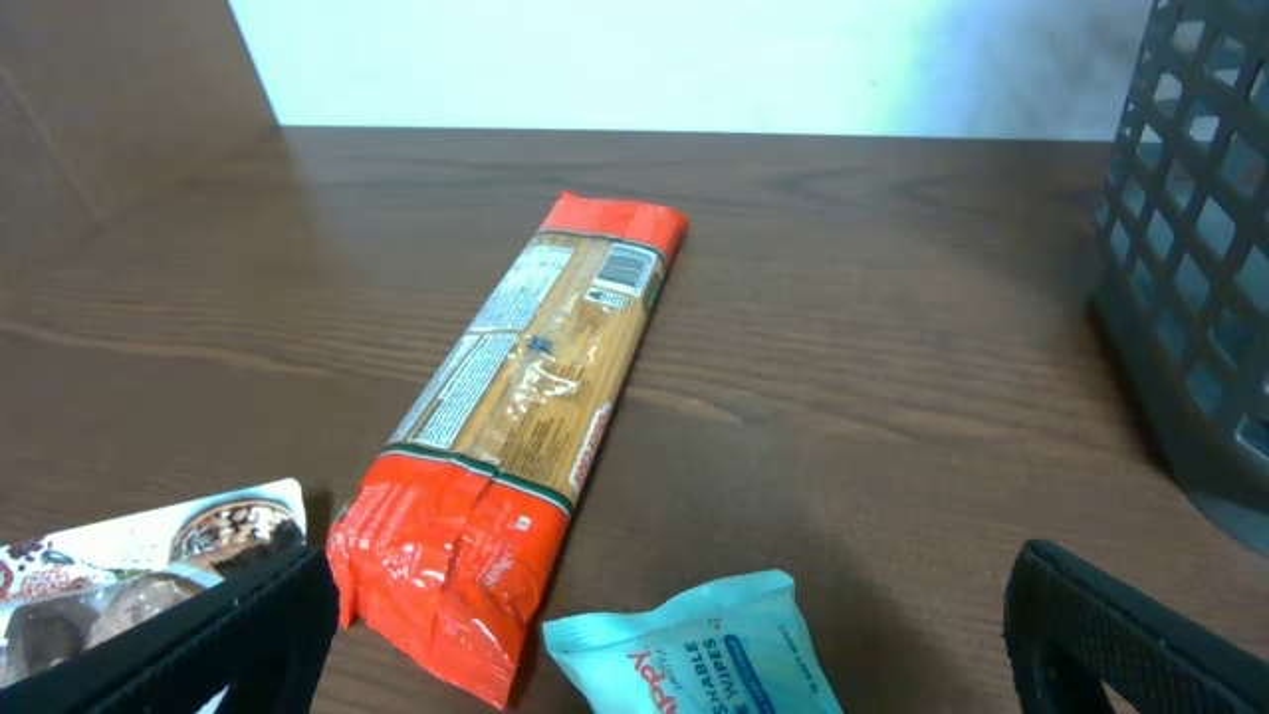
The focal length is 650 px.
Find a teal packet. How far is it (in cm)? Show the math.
Pixel: (710, 655)
Edges: (548, 648), (810, 640)
Span in the image = sqrt((810 - 548)**2 + (648 - 640)**2) = 262 px
True span ~ 7.9 cm
Depth = focal length * true span / span in the image = 650 * 7.9 / 262 = 19.6 cm
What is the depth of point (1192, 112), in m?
0.244
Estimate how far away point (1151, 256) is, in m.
0.271
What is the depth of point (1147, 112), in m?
0.283
